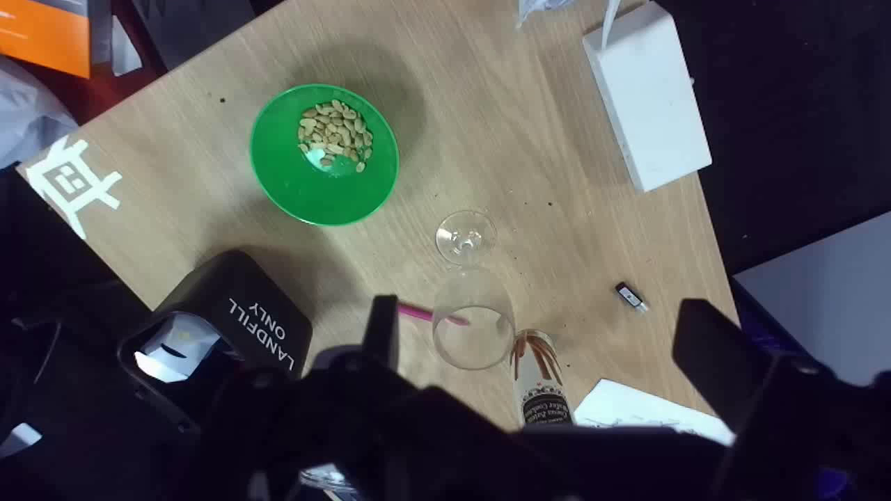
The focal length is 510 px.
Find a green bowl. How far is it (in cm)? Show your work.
Position in the image: (332, 195)
Edges: (250, 154), (398, 154)
Span in pixels = 398 - 250 = 148 px
Physical span ~ 15.9 cm
Distance = focal length * physical span / span in pixels = 510 * 15.9 / 148 = 54.8 cm
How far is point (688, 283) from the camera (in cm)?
68.4
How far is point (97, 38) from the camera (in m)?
0.669
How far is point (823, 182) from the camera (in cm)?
143.1
